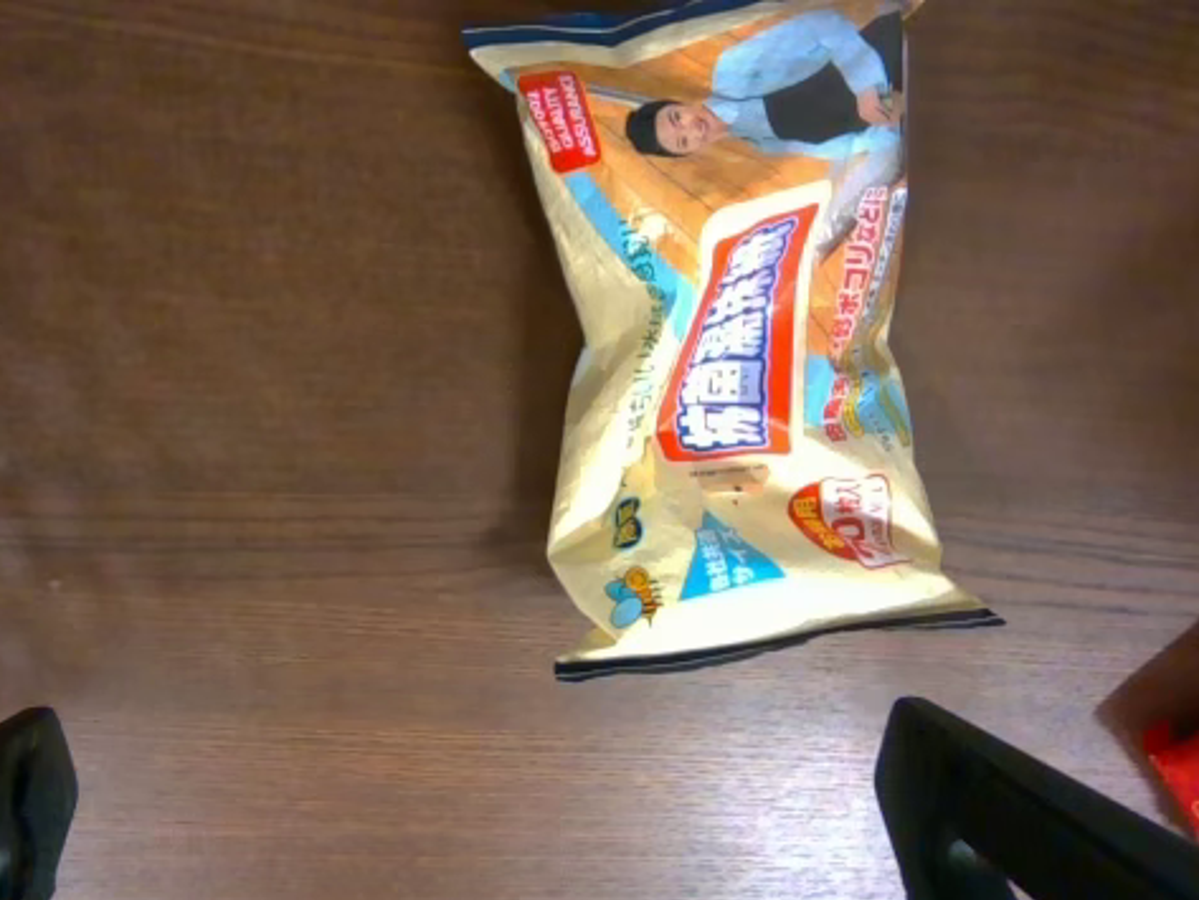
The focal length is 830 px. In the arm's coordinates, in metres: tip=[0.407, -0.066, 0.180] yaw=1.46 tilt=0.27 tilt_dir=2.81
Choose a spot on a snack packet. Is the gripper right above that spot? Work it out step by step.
Snack packet: at (713, 110)
Going straight down, the gripper lands at: (445, 449)
Error right in the picture ≈ 0.072 m
Error up in the picture ≈ 0.104 m
Picture right, in the arm's axes = (cos(yaw), sin(yaw)) = (cos(1.46), sin(1.46)) = (0.111, 0.994)
Picture up, in the arm's axes = (-sin(yaw), cos(yaw)) = (-0.994, 0.111)
Move = error right × picture right + error up × picture up = 0.072 × (0.111, 0.994) + 0.104 × (-0.994, 0.111) = (-0.095, 0.083) m
Goal = tip + move = (0.407, -0.066) + (-0.095, 0.083) = (0.312, 0.017) m
Distance to move = √((-0.095)² + 0.083²) = 0.126 m
Lined up (within 0.02 m)? 0.126 ≥ 0.02, so no
